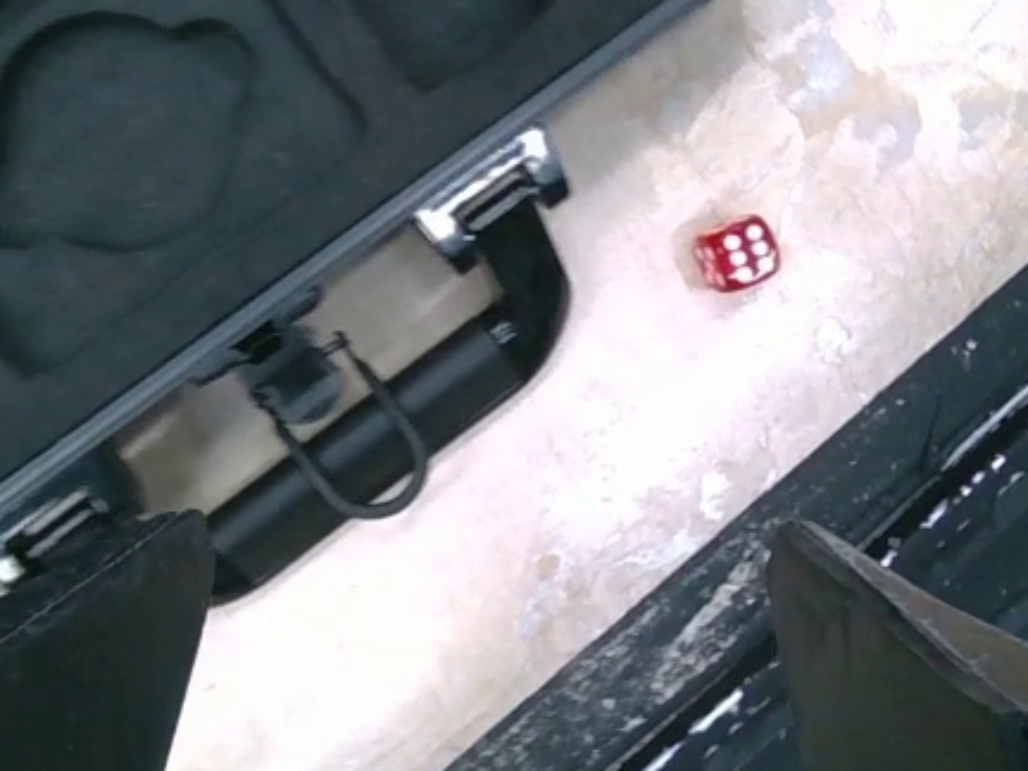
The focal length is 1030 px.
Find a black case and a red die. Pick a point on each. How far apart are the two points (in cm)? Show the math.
Black case: at (3, 72), depth: about 21.9 cm
Red die: at (738, 246), depth: about 28.0 cm
Gap in the image plane: about 17.2 cm
Depth gap = 28.0 - 21.9 = 6.1 cm
Total distance = sqrt(gap in the image plane^2 + depth gap^2) = sqrt(17.2^2 + 6.1^2) = 18.2 cm
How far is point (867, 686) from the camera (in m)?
0.105
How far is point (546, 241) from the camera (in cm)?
25.1
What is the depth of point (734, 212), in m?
0.297
